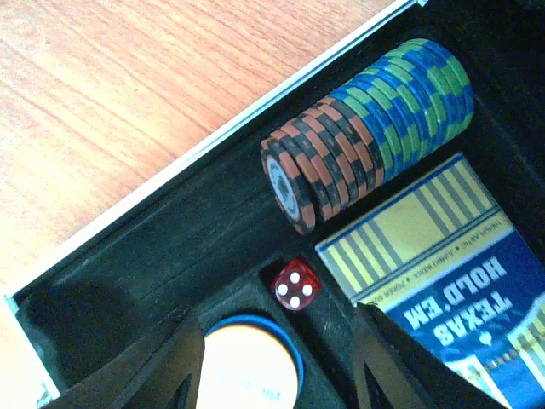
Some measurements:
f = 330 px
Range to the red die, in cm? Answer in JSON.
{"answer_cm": 14}
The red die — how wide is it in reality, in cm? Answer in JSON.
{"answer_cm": 2}
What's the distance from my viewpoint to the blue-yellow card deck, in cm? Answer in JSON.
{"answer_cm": 12}
